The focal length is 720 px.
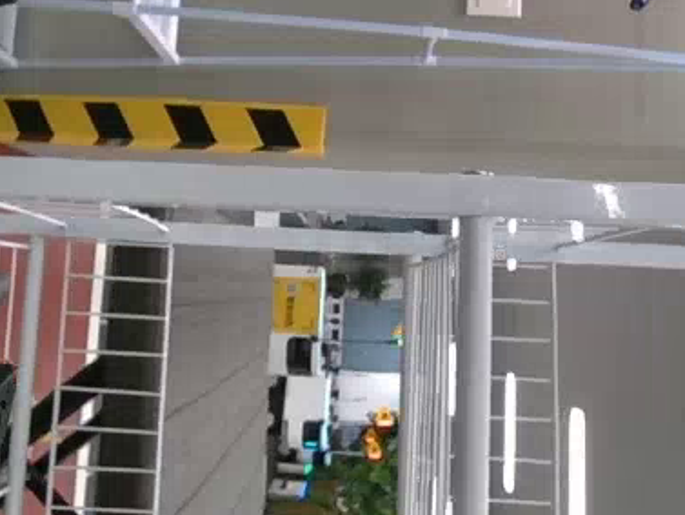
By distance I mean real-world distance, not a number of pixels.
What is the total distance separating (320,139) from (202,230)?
1.062 meters

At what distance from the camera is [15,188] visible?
25.4cm

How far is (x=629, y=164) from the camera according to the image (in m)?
1.682

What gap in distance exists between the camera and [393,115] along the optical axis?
60.69 inches

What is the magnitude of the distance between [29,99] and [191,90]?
379 mm

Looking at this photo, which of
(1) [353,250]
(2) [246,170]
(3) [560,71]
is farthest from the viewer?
(3) [560,71]

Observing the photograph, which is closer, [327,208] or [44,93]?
[327,208]

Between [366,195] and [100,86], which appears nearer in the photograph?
[366,195]

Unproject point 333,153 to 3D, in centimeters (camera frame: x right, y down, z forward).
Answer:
(-2.2, -23.9, 163.1)

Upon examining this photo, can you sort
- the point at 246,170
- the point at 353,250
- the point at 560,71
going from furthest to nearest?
the point at 560,71
the point at 353,250
the point at 246,170

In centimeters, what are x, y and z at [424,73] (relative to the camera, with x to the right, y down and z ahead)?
(17.9, -40.3, 154.5)

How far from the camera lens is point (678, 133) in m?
1.517

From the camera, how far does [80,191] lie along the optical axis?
254mm

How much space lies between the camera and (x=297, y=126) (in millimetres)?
1552

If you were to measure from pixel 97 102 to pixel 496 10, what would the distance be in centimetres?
91.9

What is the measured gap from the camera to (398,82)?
1.546 metres

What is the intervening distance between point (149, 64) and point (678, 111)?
1148mm

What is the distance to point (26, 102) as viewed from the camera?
157.1cm

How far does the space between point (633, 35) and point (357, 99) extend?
612 mm

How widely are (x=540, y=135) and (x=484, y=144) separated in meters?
0.118

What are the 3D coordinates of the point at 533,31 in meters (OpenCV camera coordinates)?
(0.417, -0.494, 1.542)

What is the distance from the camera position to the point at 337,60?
4.722 ft
